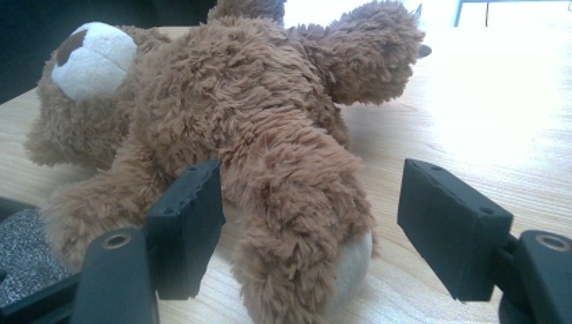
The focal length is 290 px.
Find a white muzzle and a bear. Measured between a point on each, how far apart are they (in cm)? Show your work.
White muzzle: at (95, 57), depth ≈ 22.1 cm
Bear: at (256, 115), depth ≈ 17.1 cm
Gap across the image ≈ 13.8 cm
Depth gap = 22.1 − 17.1 = 5.0 cm
Distance = √(gap across the image² + depth gap²) = √(13.8² + 5.0²) = 14.7 cm
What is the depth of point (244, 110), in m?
0.176
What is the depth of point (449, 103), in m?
0.278
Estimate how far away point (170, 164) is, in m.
0.193
